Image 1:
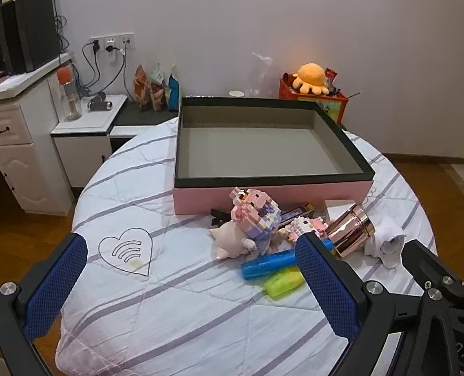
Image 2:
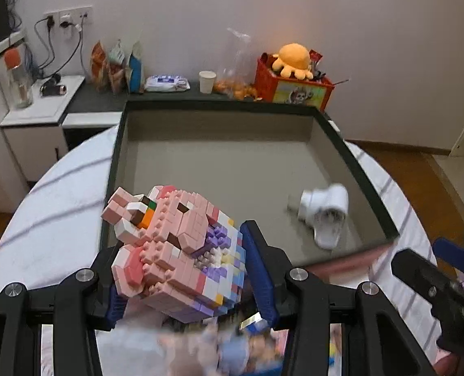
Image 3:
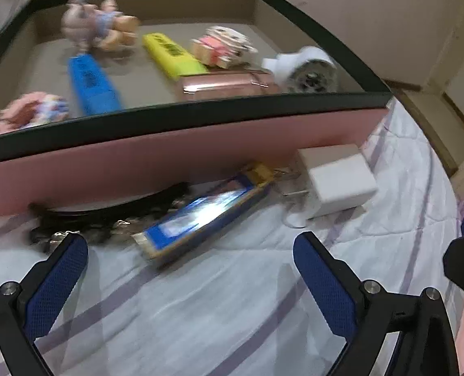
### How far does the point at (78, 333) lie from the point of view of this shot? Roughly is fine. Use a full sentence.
Relative to the camera, the point at (78, 333) sits at a depth of 9 cm.

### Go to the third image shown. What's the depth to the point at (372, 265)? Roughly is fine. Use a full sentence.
Relative to the camera, the point at (372, 265) sits at a depth of 14 cm.

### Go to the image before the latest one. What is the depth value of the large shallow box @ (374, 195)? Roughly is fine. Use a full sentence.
The large shallow box @ (374, 195) lies at roughly 26 cm from the camera.

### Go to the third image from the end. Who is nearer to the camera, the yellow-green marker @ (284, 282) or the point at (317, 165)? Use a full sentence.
When the yellow-green marker @ (284, 282) and the point at (317, 165) are compared by distance to the camera, the closer is the yellow-green marker @ (284, 282).

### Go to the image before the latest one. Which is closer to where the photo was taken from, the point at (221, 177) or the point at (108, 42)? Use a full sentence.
Comparing how far the point at (221, 177) and the point at (108, 42) are from the camera, the nearer is the point at (221, 177).

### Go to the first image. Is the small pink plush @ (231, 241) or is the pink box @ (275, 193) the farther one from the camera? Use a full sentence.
As for the small pink plush @ (231, 241) and the pink box @ (275, 193), the farther away is the pink box.

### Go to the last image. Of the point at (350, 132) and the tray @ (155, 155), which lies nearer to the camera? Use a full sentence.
Of the point at (350, 132) and the tray @ (155, 155), nearest the camera position is the tray @ (155, 155).

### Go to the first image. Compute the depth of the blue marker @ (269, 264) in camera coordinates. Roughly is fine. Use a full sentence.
Measured from the camera, the blue marker @ (269, 264) is 25 cm away.

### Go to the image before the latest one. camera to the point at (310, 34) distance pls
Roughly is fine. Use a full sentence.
The camera's distance to the point at (310, 34) comes out to 103 cm.

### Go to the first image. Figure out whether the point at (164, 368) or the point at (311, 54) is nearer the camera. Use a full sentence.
When the point at (311, 54) and the point at (164, 368) are compared by distance to the camera, the closer is the point at (164, 368).

